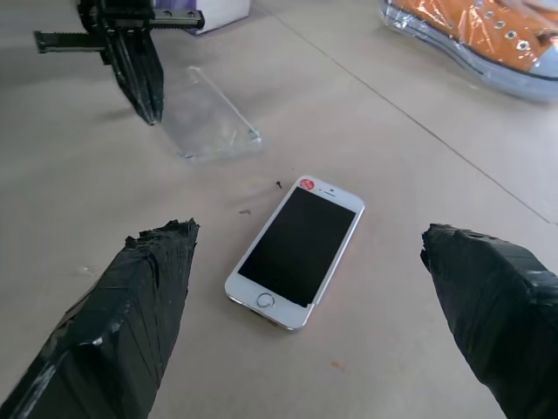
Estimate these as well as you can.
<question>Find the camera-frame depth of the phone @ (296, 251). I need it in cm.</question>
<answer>22.6</answer>
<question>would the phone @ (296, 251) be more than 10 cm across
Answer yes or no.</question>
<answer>no</answer>
